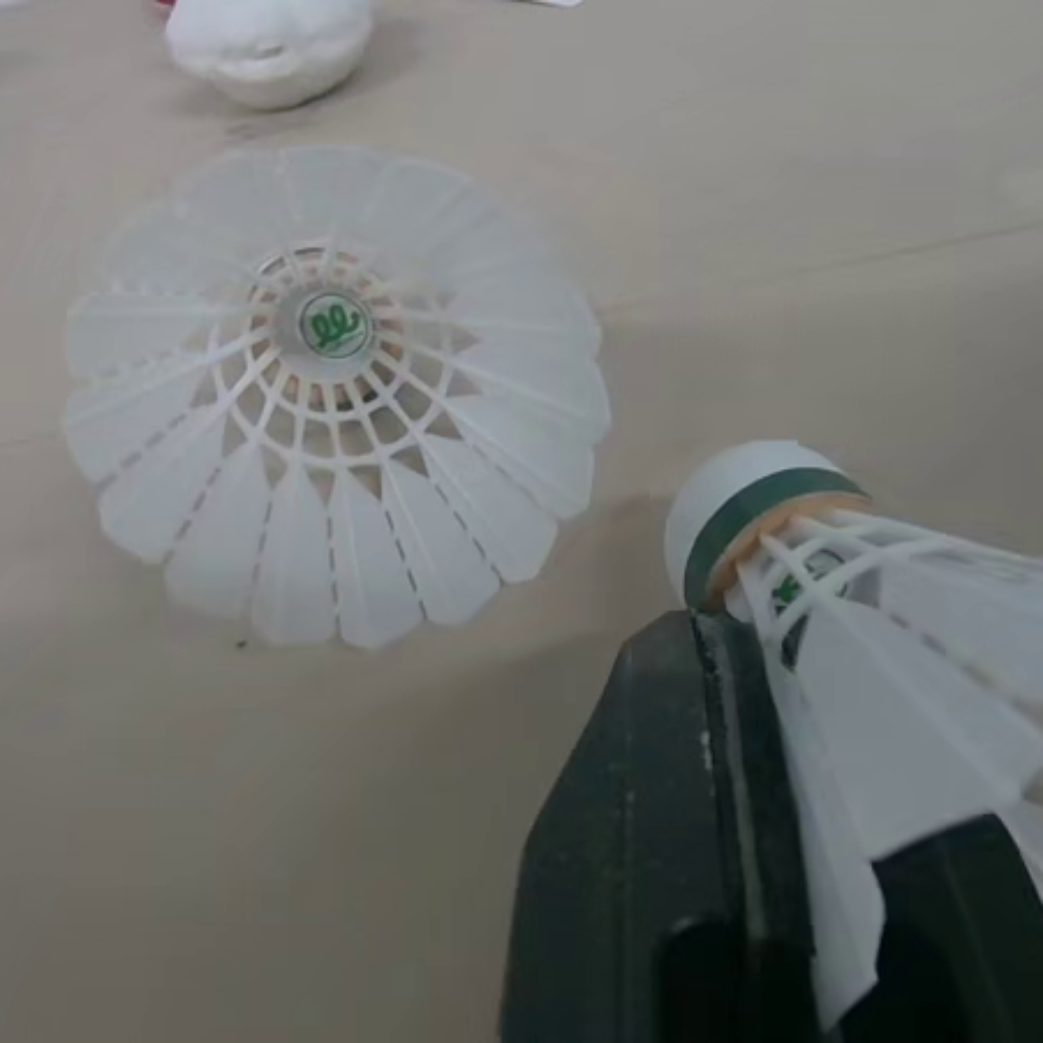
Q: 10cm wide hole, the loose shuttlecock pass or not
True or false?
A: true
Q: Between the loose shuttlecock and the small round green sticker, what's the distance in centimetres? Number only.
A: 1.0
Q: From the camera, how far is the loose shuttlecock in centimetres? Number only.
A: 13.6
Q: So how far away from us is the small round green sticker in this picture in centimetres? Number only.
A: 13.6
